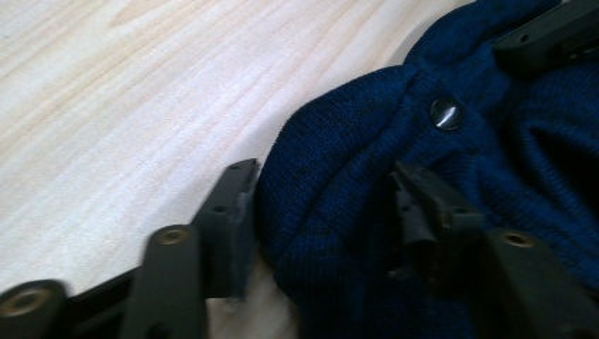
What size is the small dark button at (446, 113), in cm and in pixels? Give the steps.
True size ≈ 1.1 cm
Endpoints: (446, 98), (446, 130)
Size in pixels = 130 - 98 = 32 px
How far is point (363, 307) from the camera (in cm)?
8.4
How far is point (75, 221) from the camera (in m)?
0.101
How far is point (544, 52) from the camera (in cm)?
11.4
